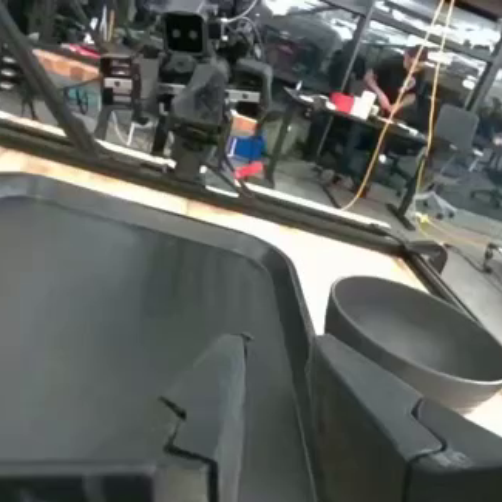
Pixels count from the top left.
| required lateral move for the tray seen at (27, 294) | left |
| TCP approach distance the tray seen at (27, 294) | 273 millimetres |
